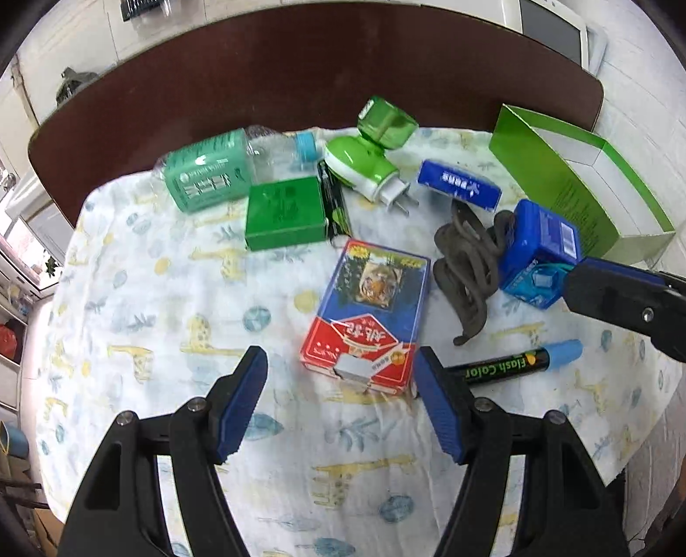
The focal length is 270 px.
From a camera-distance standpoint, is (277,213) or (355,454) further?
(277,213)

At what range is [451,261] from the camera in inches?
5.85

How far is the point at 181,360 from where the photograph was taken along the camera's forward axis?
0.488 ft

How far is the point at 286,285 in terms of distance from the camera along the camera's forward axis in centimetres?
17.8

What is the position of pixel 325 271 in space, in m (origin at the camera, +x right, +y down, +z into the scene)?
(-0.012, -0.005, 0.182)

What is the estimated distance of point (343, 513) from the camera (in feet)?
0.332

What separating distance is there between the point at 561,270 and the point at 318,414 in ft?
0.562

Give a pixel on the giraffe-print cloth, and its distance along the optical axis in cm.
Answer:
(168,325), 16.2 cm

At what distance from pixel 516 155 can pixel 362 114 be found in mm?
186

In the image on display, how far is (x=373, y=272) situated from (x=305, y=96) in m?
0.186

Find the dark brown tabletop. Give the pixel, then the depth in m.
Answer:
[299,62], 0.182 m

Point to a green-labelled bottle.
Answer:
(211,172)

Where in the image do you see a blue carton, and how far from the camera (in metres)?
(459, 182), 0.146 metres

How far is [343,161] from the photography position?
0.619ft

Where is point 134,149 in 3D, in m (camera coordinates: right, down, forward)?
(-0.227, -0.142, 0.201)

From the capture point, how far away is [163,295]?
0.175 metres

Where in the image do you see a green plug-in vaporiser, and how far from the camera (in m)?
(369, 158), 0.188 m

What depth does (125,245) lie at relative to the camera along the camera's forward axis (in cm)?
20.6

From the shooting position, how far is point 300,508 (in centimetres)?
10.3

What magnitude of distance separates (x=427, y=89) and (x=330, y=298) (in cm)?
23.8

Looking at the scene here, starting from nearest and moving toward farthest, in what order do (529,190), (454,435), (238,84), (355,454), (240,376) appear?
(454,435) → (240,376) → (355,454) → (238,84) → (529,190)

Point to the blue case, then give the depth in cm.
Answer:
(540,255), 13.1 cm

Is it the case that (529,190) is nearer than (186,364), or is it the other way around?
(186,364)
